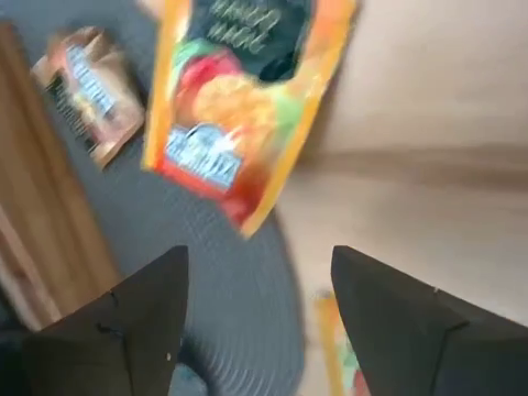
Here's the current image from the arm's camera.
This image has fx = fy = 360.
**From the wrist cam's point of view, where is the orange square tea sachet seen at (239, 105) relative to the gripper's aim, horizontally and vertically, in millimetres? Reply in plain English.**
Needs 8 mm left and 44 mm up to point at the orange square tea sachet seen at (239, 105).

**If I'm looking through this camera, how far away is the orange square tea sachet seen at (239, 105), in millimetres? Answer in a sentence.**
The camera is 115 mm from the orange square tea sachet seen at (239, 105).

